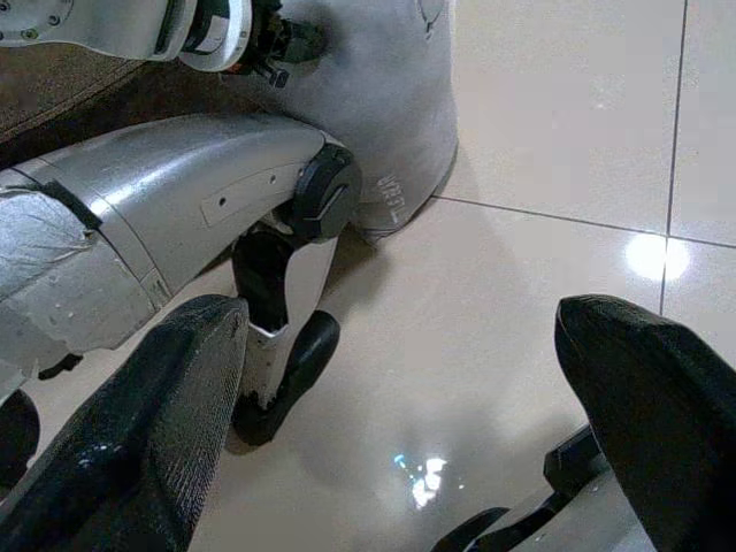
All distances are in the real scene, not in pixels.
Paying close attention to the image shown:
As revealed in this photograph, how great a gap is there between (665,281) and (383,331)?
35.5cm

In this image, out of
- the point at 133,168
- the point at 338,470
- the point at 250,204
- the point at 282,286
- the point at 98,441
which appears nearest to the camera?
the point at 98,441

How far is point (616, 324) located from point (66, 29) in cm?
23.7

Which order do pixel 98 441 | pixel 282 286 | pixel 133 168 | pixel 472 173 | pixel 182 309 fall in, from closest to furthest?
1. pixel 98 441
2. pixel 182 309
3. pixel 133 168
4. pixel 282 286
5. pixel 472 173

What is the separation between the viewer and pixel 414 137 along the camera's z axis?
0.495 meters

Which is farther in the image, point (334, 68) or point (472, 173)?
point (472, 173)

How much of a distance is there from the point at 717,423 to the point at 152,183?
241 mm

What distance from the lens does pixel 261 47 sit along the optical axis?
0.958 feet

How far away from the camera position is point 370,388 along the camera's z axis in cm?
60.0

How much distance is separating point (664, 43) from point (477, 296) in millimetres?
496

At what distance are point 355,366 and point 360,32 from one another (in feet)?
1.314

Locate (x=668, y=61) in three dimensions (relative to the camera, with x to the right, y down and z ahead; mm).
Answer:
(451, -314, 694)

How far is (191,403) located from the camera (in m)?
0.073

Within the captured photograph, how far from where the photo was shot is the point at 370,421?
0.585 meters

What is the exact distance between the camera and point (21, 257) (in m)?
0.189

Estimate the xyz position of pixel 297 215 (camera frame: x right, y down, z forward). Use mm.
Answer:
(-54, -45, 368)

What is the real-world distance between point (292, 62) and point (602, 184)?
1.588 feet

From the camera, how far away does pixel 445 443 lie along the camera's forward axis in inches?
21.96

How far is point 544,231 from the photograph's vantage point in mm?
625

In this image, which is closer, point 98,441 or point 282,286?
point 98,441

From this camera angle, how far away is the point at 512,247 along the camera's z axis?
62.6 centimetres

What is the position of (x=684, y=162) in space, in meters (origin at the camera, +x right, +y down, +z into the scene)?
(0.431, -0.148, 0.630)

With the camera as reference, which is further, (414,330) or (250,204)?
(414,330)
